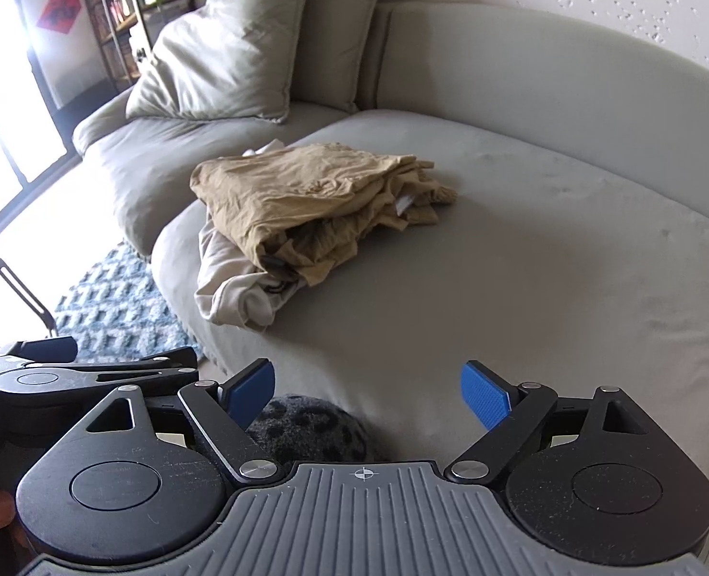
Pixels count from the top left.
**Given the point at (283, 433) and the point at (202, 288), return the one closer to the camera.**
the point at (283, 433)

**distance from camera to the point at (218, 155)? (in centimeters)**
~67.7 centimetres

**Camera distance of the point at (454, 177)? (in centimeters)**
~48.0 centimetres

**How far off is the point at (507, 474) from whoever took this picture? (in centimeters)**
~6.0 centimetres

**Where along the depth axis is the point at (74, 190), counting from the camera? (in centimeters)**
~170.2 centimetres

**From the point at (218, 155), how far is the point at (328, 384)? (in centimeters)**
~59.1 centimetres

